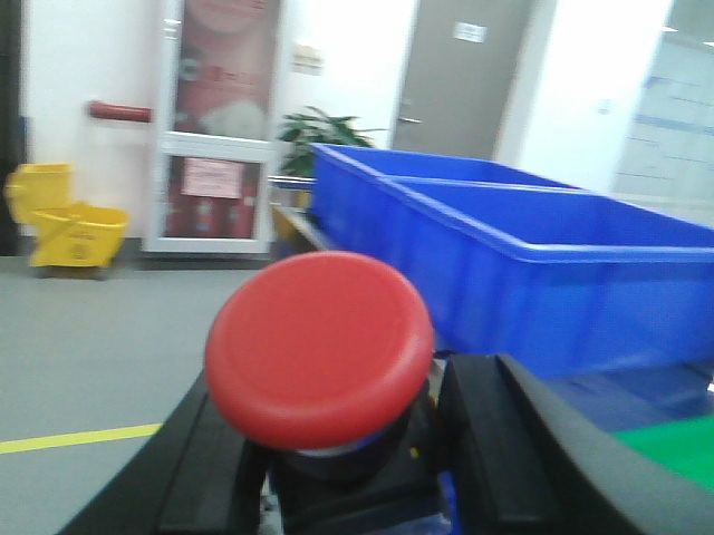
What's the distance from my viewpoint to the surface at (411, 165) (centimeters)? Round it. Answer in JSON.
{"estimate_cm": 122}
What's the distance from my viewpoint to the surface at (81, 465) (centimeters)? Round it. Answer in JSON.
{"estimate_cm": 161}
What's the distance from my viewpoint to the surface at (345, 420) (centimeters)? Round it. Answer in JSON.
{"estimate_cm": 8}
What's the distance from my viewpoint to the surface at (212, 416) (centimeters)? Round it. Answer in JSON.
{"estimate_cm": 9}
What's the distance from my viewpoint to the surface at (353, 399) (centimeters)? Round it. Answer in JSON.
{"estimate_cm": 8}
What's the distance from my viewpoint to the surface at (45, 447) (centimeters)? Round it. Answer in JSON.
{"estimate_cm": 166}
